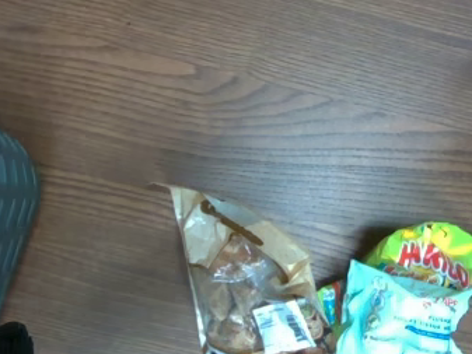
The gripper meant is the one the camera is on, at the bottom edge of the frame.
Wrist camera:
(1) Relative to the gripper, how far over to the left or right is the packet near [262, 326] in metres? Format: JSON Use signs: + is right.
Solution: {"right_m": -0.004}
(2) Tool tip moves 0.1 metres along its heading. Still short of the packet near [262, 326] afterwards? Format: JSON
Solution: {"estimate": true}
